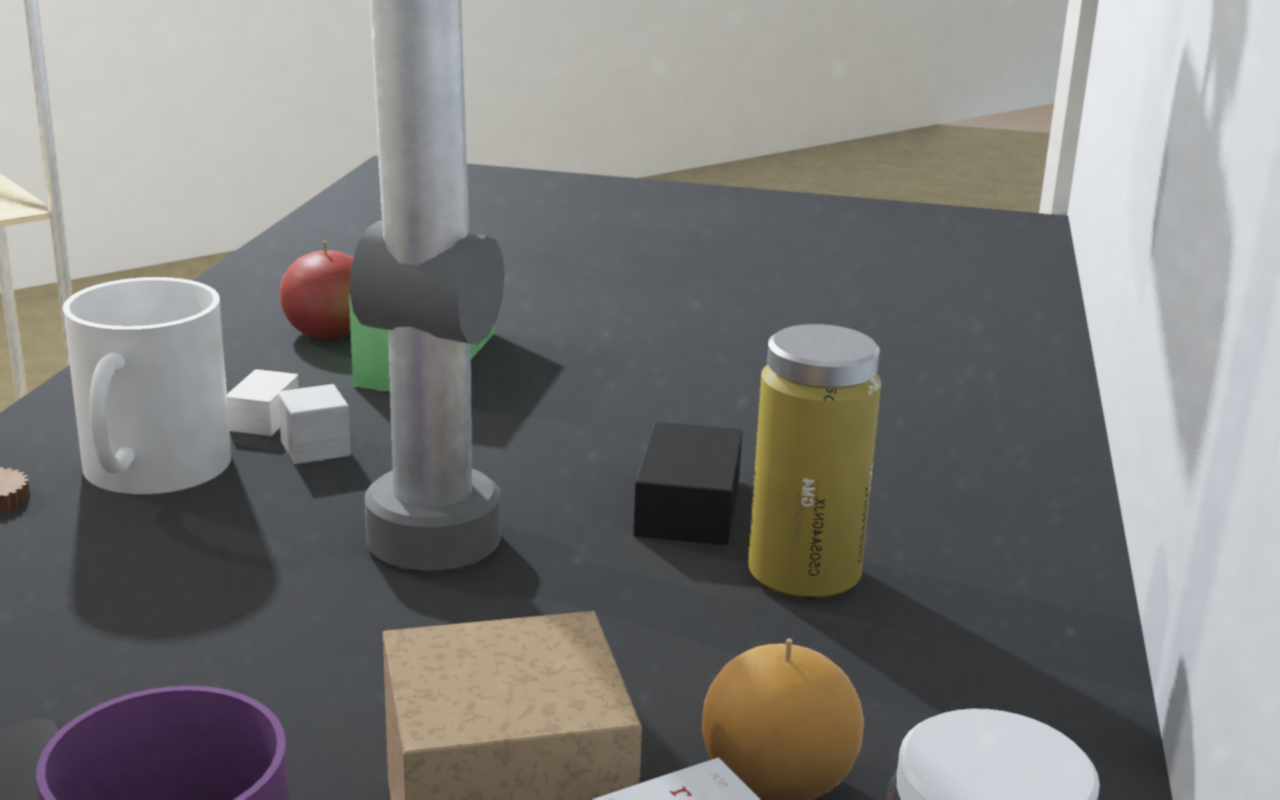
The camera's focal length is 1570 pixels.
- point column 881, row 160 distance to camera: 4606 mm
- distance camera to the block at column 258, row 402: 1024 mm
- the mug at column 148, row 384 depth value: 923 mm
